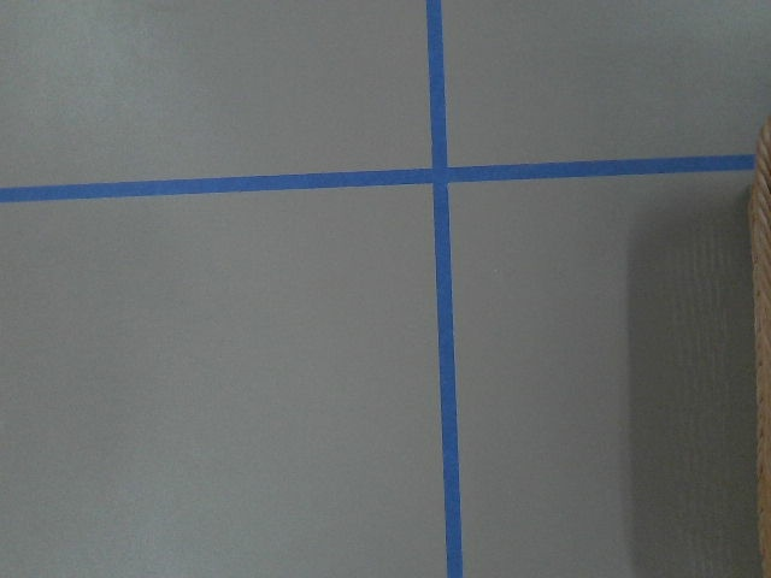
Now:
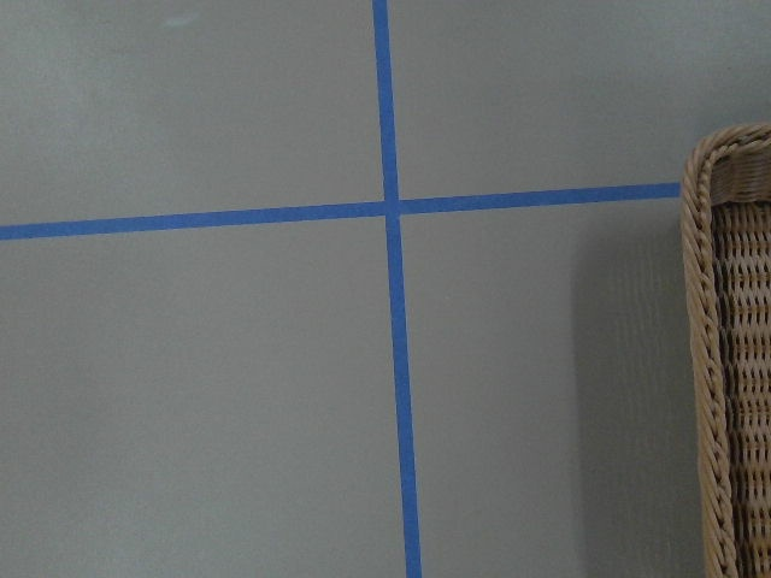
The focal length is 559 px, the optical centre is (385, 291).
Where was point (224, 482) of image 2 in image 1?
[261, 453]
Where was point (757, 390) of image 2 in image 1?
out of view
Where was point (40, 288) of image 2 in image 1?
[77, 251]
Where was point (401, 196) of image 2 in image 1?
[450, 164]
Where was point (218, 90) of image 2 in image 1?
[262, 50]
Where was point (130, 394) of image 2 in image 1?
[167, 361]
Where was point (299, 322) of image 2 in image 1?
[341, 291]
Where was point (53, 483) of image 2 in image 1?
[88, 449]
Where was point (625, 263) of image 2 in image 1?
[685, 238]
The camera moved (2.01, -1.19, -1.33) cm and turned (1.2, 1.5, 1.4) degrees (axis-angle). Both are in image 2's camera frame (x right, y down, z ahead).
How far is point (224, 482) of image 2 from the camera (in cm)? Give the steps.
Match in image 1: (261, 453)
Lens distortion: small
Corrected for the turn = (261, 453) rotated by (-1.2, -1.5, -1.4) degrees = (249, 470)
Shift in x = 249 - 224 = 25 px
Pixels from centre = 249 - 385 = -136 px
Depth = (focal length * move right - pixels from centre * move ahead) / shift = (559 * 2.01 - (-136) * (-1.33)) / 25 = (1123.59 - 180.88) / 25 = 942.71 / 25 = 37.7 cm
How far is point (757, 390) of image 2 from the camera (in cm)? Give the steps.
Match in image 1: out of view, so can't triangulate
Estimated depth: about 35.7 cm
